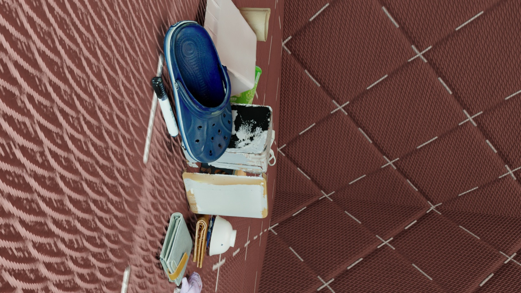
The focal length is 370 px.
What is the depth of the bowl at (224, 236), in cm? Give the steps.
Edges: (218, 216), (212, 255)
Actual span across the line of sight ~ 11.7 cm
Apparent span = sqrt((218 - 212)**2 + (255 - 216)**2) = 39 px
Depth = focal length * actual span / apparent span = 370 * 11.7 / 39 = 111.0 cm
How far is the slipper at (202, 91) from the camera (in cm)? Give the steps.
Edges: (187, 20), (213, 161)
Actual span across the line of sight ~ 24.8 cm
Apparent span = sqrt((213 - 187)**2 + (161 - 20)**2) = 143 px
Depth = focal length * actual span / apparent span = 370 * 24.8 / 143 = 64.2 cm
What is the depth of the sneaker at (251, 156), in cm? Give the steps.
Edges: (241, 170), (275, 136)
Actual span across the line of sight ~ 12.3 cm
Apparent span = sqrt((275 - 241)**2 + (170 - 136)**2) = 48 px
Depth = focal length * actual span / apparent span = 370 * 12.3 / 48 = 94.8 cm
